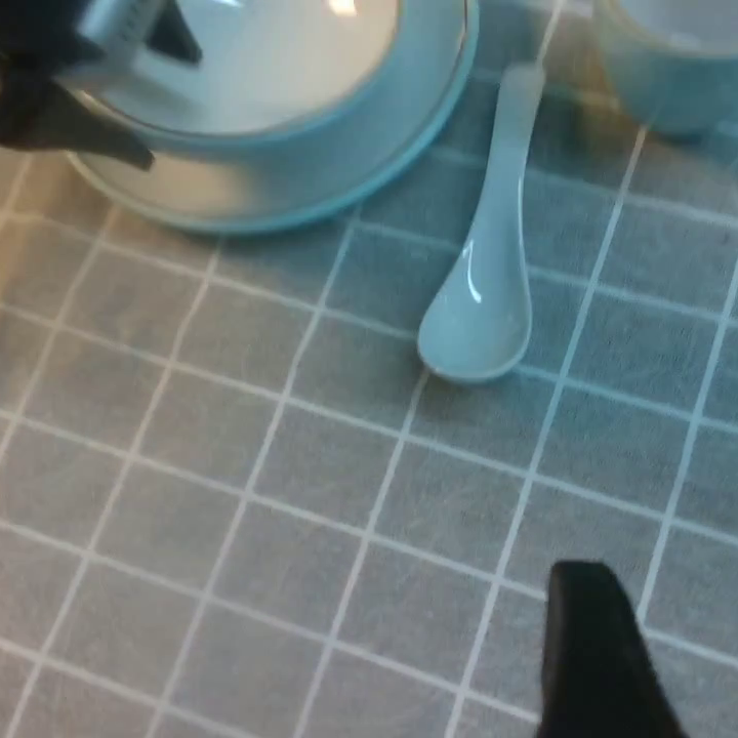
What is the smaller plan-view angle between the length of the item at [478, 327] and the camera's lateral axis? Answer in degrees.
72

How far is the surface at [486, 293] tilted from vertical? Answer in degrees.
78

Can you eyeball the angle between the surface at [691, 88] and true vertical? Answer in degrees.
11

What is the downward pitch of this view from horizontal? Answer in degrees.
70

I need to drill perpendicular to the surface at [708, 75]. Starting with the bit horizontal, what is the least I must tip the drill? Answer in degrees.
10

